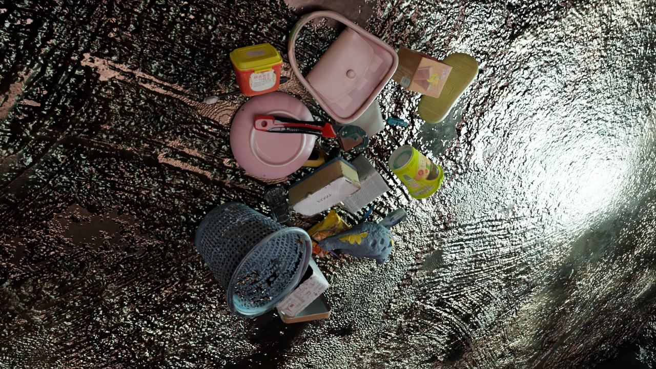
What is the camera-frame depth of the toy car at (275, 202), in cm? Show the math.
Edges: (271, 185), (283, 224)
Actual size across the view ≈ 9.9 cm
Size in the image = √((283 − 271)² + (224 − 185)²) = 41 px
Focal length ≈ 470 px
Depth = focal length × actual size ÷ size in the image = 470 × 9.9 ÷ 41 = 113.5 cm
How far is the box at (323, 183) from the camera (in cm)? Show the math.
Edges: (291, 209), (355, 168)
Actual size across the view ≈ 18.0 cm
Size in the image = √((355 − 291)² + (209 − 168)²) = 76 px
Depth = focal length × actual size ÷ size in the image = 470 × 18.0 ÷ 76 = 111.3 cm
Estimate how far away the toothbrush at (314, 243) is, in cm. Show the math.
Edges: (285, 225), (337, 225)
Actual size across the view ≈ 13.5 cm
Size in the image = 337 − 285 = 52 px
Depth = focal length × actual size ÷ size in the image = 470 × 13.5 ÷ 52 = 122.0 cm
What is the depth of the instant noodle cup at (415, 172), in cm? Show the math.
Edges: (389, 155), (437, 190)
Actual size across the view ≈ 15.4 cm
Size in the image = √((437 − 389)² + (190 − 155)²) = 59 px
Depth = focal length × actual size ÷ size in the image = 470 × 15.4 ÷ 59 = 122.7 cm
